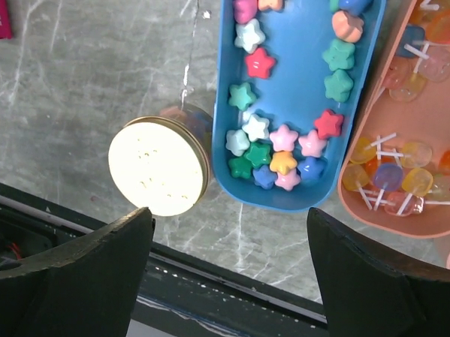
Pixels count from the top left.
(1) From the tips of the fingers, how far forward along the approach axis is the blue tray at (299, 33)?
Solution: 5.8 in
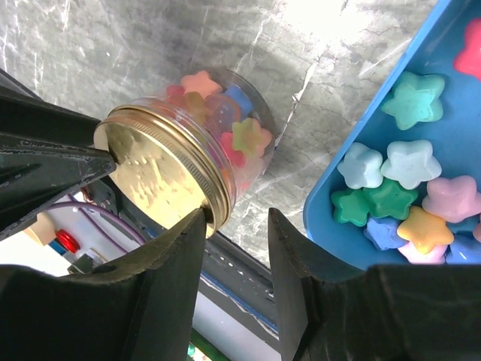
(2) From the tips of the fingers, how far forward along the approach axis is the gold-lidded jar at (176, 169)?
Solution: 0.3 in
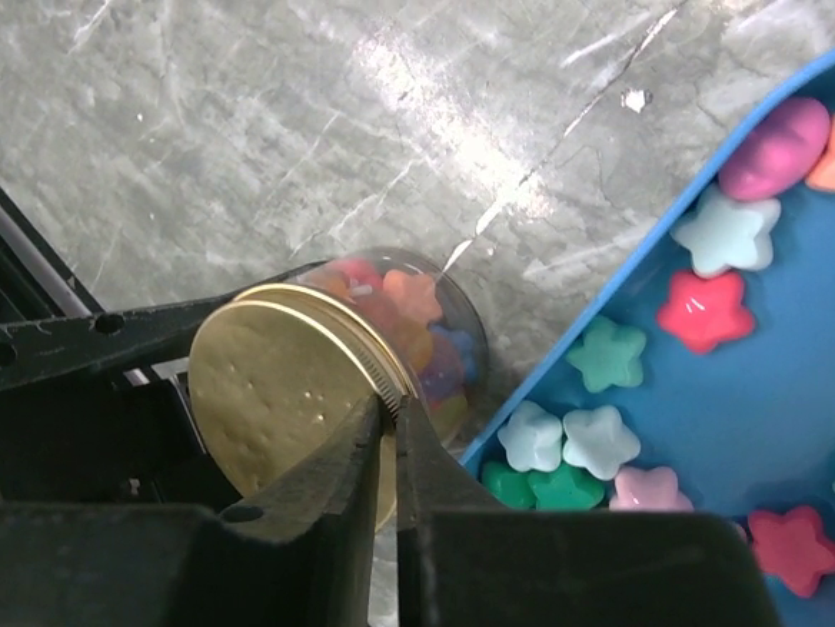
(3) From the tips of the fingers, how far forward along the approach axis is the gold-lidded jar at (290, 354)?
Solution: 0.6 in
